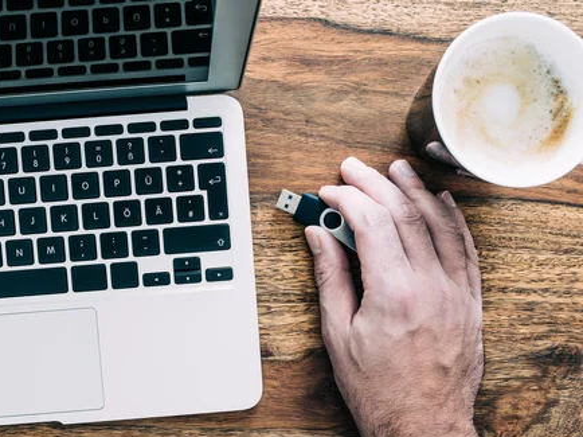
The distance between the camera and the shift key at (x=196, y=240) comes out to 65.8 centimetres.
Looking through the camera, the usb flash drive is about 67.9 centimetres away.
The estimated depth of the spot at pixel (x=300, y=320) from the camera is 68.6 centimetres.
